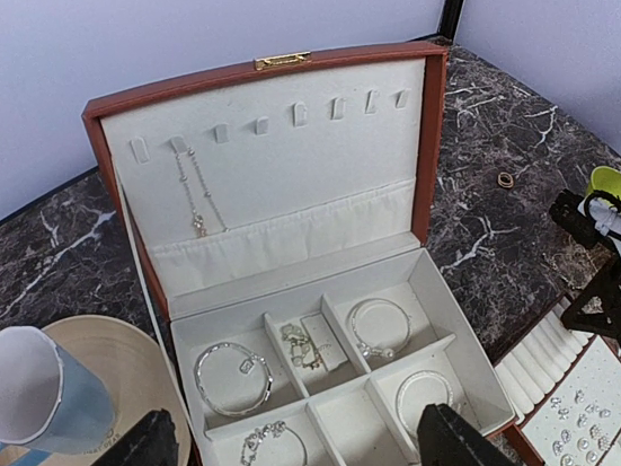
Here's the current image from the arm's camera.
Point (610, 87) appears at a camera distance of 21.7 inches.
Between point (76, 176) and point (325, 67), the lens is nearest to point (325, 67).
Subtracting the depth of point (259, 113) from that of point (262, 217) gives 1.9 inches.
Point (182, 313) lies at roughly 11.3 inches from the camera.
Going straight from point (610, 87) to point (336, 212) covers 26.1 inches.
